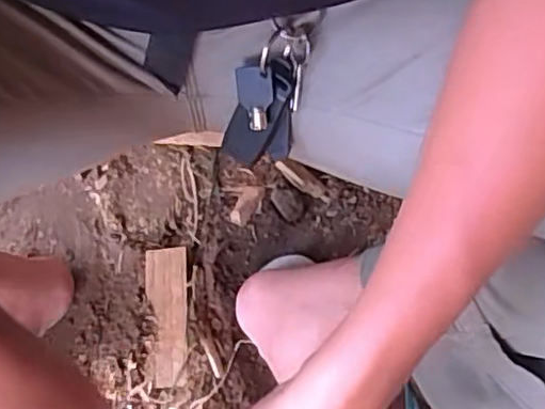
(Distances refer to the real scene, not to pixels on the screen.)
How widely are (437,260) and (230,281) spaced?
1.121 ft

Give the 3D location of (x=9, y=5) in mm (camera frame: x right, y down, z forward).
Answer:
(-153, -115, 383)

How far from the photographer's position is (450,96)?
31.6 cm

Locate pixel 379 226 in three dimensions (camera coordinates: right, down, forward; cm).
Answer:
(9.9, 2.1, 63.6)

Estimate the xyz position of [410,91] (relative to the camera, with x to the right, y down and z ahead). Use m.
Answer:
(0.076, -0.063, 0.382)

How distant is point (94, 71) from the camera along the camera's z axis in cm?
40.7

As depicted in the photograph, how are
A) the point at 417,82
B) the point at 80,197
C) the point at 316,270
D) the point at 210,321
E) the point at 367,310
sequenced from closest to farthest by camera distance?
the point at 367,310 → the point at 417,82 → the point at 316,270 → the point at 210,321 → the point at 80,197

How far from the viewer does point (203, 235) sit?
0.63m

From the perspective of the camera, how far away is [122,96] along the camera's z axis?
1.361 feet

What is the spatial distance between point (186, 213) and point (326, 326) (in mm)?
210

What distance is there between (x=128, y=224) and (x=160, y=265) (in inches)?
2.57

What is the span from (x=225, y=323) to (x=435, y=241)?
333 mm

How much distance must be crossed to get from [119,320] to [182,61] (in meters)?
0.29

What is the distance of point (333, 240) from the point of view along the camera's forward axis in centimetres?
64.6

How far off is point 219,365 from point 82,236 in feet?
0.62

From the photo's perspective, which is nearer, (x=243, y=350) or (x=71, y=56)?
(x=71, y=56)

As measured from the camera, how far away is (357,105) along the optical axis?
15.79 inches

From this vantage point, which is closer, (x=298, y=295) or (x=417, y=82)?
(x=417, y=82)

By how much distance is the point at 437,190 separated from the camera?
0.31m

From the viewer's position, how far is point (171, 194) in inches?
25.74

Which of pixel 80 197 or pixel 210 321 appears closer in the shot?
pixel 210 321

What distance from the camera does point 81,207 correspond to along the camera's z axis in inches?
25.76

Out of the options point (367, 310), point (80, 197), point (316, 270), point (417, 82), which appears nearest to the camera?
point (367, 310)
